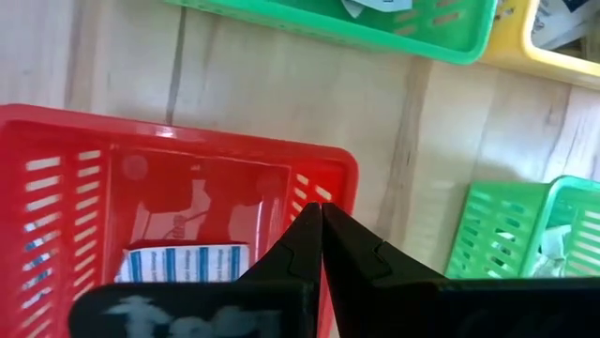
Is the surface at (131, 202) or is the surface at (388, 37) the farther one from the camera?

surface at (131, 202)

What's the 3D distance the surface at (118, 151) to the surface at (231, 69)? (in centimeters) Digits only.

6.5

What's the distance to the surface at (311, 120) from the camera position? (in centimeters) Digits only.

16.1

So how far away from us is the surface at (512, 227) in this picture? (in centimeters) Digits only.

14.7

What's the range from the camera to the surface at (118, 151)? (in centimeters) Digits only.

14.1

